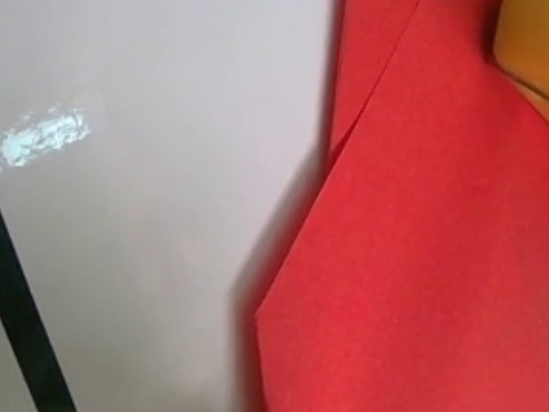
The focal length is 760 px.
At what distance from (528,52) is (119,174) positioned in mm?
81

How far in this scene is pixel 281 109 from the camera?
0.101 m

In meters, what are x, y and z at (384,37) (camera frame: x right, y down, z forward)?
(0.017, -0.026, 0.116)

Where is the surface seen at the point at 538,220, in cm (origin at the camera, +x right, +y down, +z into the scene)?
(5.4, 0.3, 15.3)

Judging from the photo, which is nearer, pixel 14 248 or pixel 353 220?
pixel 14 248

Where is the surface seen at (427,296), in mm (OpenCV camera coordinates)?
(25, 15, 123)

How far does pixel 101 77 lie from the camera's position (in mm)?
81

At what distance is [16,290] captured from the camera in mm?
74

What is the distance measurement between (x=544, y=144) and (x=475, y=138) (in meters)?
0.027

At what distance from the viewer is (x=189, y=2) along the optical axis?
9.0cm

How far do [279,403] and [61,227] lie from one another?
39 millimetres

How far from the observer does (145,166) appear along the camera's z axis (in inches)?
3.36

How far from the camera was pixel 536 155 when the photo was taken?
152 mm

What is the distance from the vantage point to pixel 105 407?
0.267ft

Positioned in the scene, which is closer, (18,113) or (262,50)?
(18,113)

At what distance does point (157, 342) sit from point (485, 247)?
0.073 metres

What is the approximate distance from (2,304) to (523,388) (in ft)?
0.364

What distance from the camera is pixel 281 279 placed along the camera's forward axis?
3.93 inches

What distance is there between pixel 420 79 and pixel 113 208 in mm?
61

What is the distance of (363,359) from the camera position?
0.365 feet
